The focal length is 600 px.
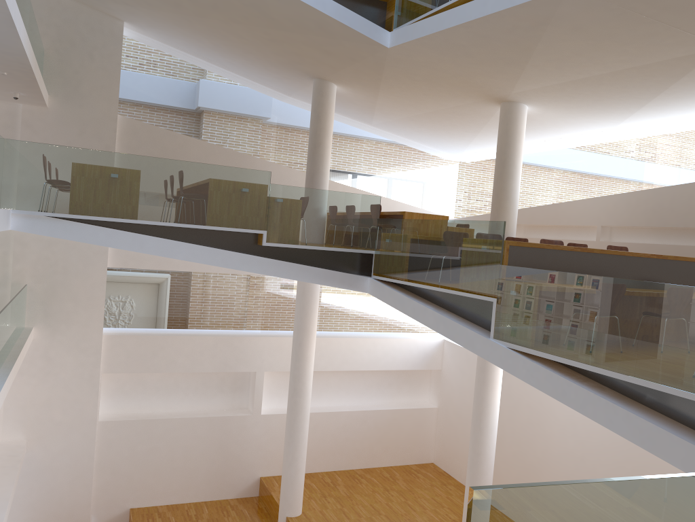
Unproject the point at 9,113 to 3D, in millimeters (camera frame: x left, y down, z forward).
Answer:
(5885, -2568, 10469)

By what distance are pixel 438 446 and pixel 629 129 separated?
27.0 feet

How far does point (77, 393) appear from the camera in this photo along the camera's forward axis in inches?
437

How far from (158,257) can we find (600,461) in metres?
8.65

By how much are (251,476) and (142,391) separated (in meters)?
2.90

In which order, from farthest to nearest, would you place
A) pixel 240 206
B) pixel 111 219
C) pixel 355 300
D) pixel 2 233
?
1. pixel 355 300
2. pixel 2 233
3. pixel 240 206
4. pixel 111 219

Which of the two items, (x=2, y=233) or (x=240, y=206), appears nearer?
(x=240, y=206)

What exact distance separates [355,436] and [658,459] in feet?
21.3

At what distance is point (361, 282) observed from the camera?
8.43m

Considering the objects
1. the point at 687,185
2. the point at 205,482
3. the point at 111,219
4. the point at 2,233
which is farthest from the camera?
the point at 205,482

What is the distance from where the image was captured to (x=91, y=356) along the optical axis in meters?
11.2

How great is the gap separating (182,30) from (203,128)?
6.85 ft

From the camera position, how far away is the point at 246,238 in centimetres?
801

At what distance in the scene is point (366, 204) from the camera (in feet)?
27.4

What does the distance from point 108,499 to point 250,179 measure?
24.9ft

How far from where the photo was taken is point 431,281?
723 cm

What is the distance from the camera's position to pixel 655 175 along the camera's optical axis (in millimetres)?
9344

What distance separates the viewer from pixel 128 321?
1170 centimetres

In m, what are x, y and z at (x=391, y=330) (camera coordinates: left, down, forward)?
(-1.02, 1.62, 14.00)

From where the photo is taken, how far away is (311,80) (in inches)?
434

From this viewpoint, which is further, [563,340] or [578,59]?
[578,59]

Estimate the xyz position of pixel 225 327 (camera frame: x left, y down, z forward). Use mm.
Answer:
(2523, 1370, 12463)
